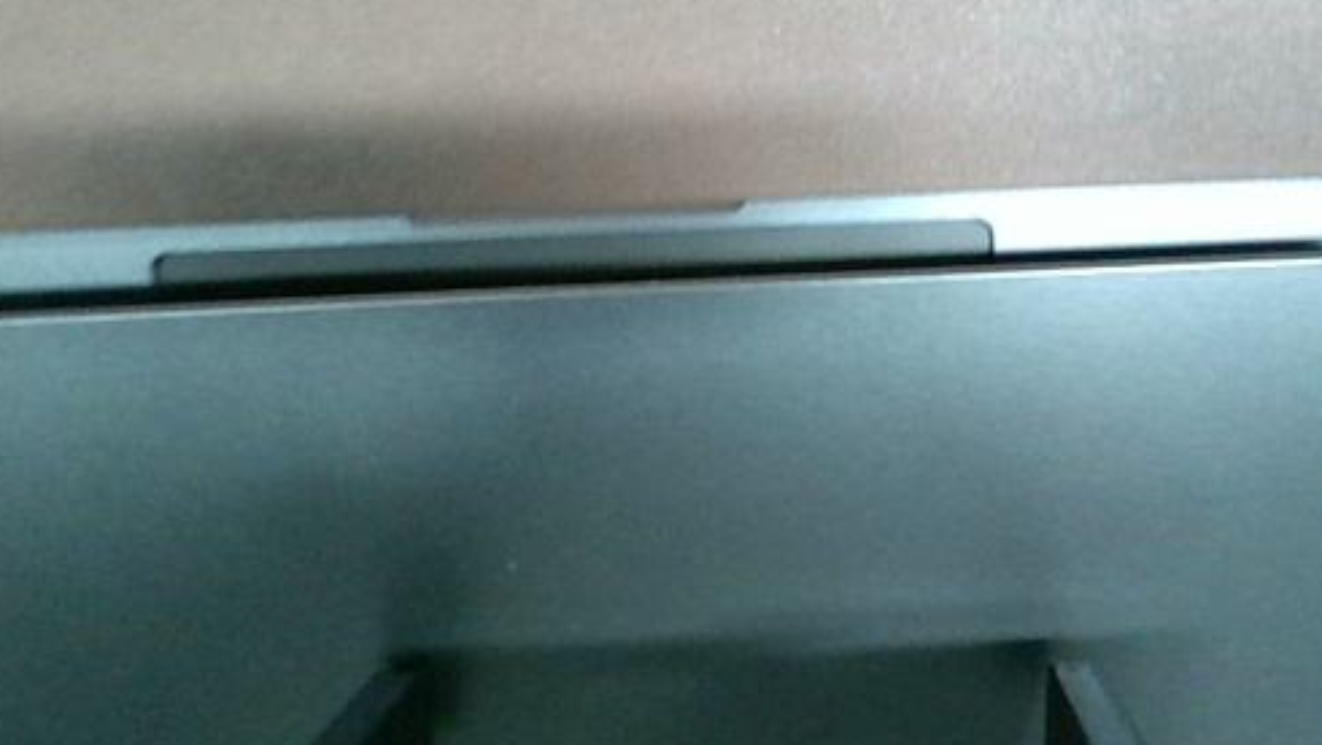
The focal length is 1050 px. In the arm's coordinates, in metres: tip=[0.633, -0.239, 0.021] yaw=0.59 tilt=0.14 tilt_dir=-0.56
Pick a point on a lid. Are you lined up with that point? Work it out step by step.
Lid: at (802, 449)
Where the gripper would land: (744, 690)
Gap right in the image ≈ 0.010 m
Gap up in the image ≈ 0.044 m
Image right, in the arm's axes = (cos(yaw), sin(yaw)) = (cos(0.59), sin(0.59)) = (0.831, 0.556)
Image up, in the arm's axes = (-sin(yaw), cos(yaw)) = (-0.556, 0.831)
Move = gap right · image right + gap up · image up = 0.010 · (0.831, 0.556) + 0.044 · (-0.556, 0.831) = (-0.016, 0.042) m
New position = tip + move = (0.633, -0.239) + (-0.016, 0.042) = (0.617, -0.197) m
Distance to move = √((-0.016)² + 0.042²) = 0.045 m
Lined up (within 0.02 m)? 0.045 ≥ 0.02, so no
